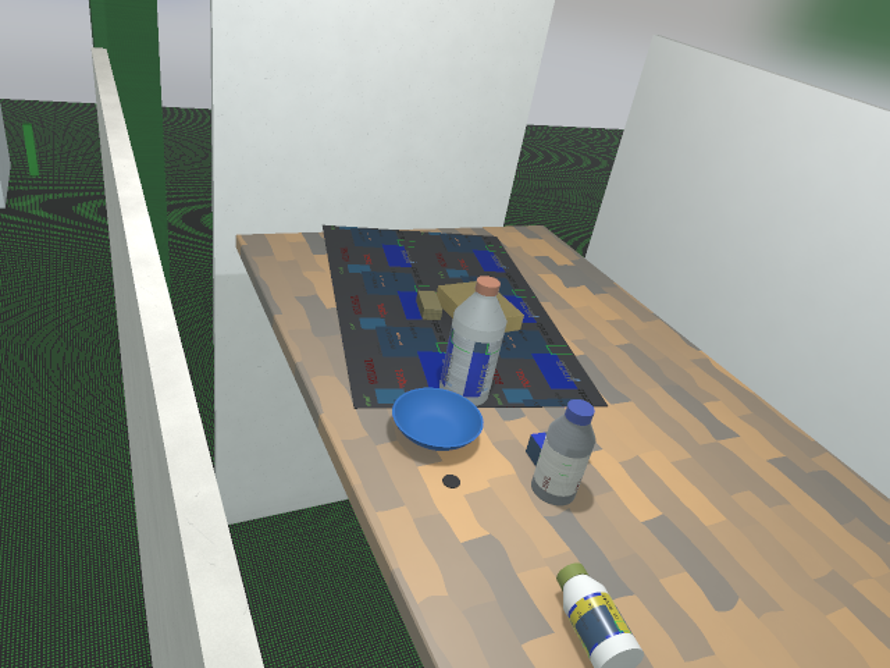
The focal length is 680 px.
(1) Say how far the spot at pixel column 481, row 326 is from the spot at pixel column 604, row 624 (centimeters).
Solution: 37
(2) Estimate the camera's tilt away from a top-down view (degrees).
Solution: 59
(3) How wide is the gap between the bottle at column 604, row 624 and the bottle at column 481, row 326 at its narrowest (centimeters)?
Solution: 29
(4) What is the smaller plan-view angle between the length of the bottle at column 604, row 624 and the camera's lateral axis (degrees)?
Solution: 71
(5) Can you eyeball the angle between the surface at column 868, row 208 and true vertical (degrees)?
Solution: 0
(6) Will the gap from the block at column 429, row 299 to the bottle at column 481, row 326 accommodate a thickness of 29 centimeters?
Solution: no
